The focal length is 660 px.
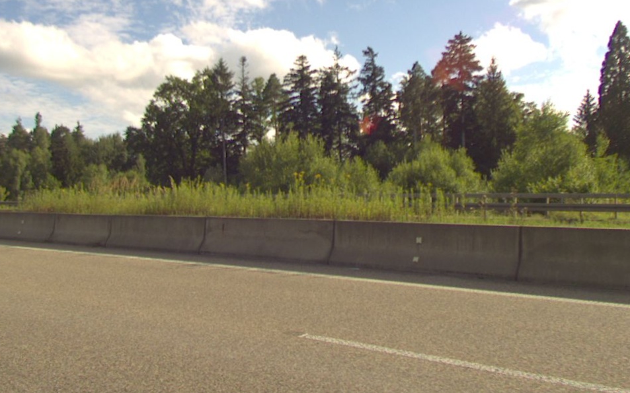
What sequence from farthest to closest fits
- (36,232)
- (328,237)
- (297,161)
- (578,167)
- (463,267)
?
(297,161), (578,167), (36,232), (328,237), (463,267)

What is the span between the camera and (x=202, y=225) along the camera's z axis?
14594mm

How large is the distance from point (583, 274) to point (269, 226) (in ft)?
19.7

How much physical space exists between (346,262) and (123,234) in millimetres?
6854

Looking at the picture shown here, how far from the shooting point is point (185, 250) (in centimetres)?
1463

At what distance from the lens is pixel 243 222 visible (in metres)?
13.8

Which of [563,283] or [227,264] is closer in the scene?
[563,283]

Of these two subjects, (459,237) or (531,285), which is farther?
(459,237)

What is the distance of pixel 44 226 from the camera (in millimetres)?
18524

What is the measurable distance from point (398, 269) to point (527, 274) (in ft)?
7.08

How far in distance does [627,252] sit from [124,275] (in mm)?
7792

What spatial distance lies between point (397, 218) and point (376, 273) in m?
1.35

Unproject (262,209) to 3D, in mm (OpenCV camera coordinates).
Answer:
(-1186, 278, 14791)

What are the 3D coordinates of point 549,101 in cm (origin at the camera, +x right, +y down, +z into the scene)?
(1360, -541, 3945)

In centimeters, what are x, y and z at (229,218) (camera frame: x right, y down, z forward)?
(-193, 47, 1478)

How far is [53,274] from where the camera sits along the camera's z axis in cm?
1139

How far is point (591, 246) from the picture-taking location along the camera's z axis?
972cm

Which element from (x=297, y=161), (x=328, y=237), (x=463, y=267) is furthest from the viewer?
(x=297, y=161)

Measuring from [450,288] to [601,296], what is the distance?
1.93m

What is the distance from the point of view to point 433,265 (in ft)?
36.3

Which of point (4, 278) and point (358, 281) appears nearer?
point (358, 281)

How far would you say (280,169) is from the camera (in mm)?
42932

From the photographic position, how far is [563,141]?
125 ft
